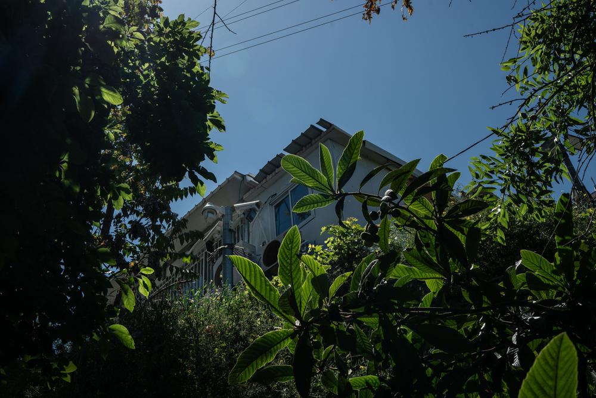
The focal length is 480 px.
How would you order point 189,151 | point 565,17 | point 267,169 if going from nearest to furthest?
point 565,17 → point 189,151 → point 267,169

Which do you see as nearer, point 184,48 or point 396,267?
point 396,267

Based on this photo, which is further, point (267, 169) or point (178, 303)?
point (267, 169)

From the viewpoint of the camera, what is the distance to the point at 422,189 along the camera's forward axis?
1.81 meters

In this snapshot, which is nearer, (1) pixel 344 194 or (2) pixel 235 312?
(1) pixel 344 194

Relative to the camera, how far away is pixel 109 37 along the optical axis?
3.60 meters

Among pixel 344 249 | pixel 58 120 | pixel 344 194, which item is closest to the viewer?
pixel 344 194

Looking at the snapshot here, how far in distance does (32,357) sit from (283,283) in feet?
9.53

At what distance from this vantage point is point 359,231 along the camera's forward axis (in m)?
6.66

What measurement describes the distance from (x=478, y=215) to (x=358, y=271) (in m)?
5.56

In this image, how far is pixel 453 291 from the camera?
225 cm

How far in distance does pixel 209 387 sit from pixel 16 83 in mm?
3360

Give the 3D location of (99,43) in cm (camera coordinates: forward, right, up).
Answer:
(356, -147, 115)

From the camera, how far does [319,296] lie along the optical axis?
1676 millimetres

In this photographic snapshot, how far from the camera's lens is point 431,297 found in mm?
2041

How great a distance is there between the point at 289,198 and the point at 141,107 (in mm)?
7484

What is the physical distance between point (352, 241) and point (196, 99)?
354cm

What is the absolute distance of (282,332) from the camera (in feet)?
5.43

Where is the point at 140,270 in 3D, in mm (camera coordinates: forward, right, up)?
(4746, -1561, -708)

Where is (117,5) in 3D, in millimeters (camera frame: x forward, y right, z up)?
(4180, -1577, 1689)

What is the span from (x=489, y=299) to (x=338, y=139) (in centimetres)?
1026

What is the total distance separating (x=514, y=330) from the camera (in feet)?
6.53

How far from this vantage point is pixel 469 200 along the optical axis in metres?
1.92
